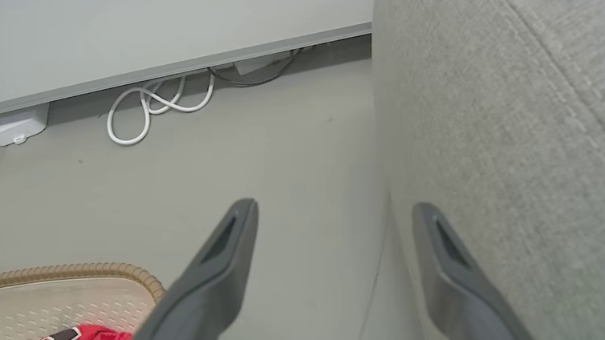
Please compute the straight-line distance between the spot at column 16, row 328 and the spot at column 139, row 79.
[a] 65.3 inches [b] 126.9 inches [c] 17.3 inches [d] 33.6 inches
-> [c] 17.3 inches
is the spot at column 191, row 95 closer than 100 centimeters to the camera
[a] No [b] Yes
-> [b] Yes
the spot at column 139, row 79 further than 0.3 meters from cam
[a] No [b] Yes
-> [b] Yes
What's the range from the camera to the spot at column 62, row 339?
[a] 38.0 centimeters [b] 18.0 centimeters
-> [a] 38.0 centimeters
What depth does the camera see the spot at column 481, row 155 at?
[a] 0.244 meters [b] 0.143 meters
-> [b] 0.143 meters
